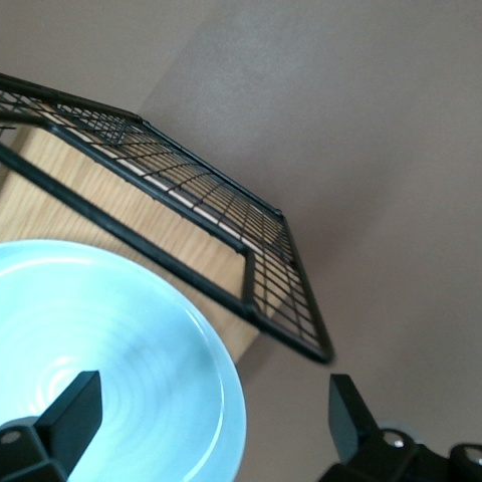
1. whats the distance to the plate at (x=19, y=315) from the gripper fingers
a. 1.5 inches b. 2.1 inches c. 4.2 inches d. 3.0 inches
c
